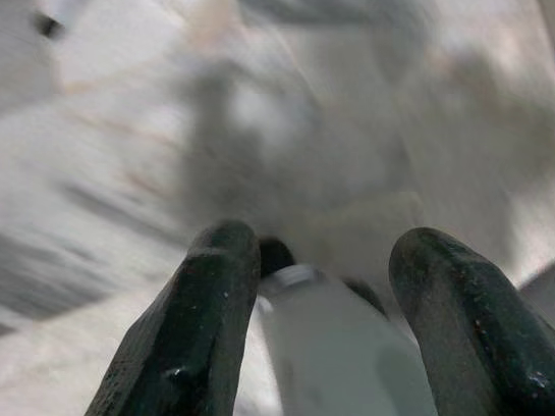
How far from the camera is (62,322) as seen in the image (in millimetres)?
603

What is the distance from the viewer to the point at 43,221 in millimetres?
607

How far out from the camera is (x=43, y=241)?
1.987 ft

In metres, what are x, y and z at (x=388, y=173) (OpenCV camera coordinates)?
(0.171, -0.053, 0.622)

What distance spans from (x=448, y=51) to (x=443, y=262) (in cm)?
65.5

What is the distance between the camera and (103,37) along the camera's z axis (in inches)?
24.08

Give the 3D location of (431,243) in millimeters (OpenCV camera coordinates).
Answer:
(34, 8, 88)

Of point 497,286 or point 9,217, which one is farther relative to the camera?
point 9,217

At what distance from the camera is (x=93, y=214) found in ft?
1.994

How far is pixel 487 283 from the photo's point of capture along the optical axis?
0.064 m

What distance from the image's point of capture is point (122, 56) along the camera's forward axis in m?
0.612

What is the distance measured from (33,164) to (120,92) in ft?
0.540

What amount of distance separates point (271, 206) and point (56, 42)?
39.5 centimetres

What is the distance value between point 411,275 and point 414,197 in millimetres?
565

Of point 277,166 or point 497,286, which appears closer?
point 497,286

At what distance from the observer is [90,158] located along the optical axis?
1.999 feet

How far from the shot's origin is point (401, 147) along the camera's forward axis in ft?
2.043

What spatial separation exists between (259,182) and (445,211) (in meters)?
0.292

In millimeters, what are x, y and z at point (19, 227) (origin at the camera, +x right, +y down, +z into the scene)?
(-371, 28, 606)

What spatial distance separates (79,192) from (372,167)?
43.4 cm
